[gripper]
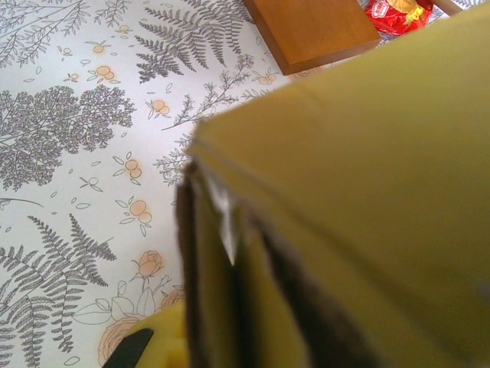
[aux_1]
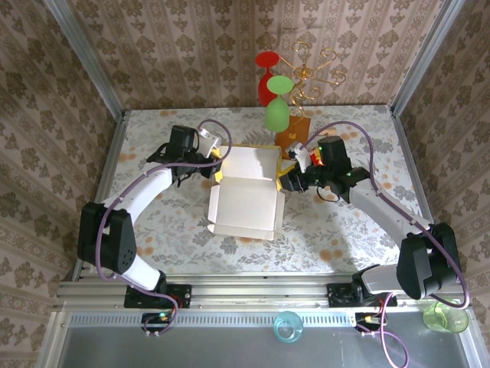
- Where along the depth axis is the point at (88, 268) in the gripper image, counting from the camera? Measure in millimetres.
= 217
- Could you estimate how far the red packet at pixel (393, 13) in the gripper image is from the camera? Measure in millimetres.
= 335
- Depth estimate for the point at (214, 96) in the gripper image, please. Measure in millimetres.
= 282
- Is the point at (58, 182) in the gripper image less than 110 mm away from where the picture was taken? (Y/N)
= N
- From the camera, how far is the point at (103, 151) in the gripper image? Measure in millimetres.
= 247
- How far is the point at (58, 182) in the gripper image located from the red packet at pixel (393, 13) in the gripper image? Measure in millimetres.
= 383
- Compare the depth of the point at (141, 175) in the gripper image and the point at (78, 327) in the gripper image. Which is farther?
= point at (141, 175) in the gripper image
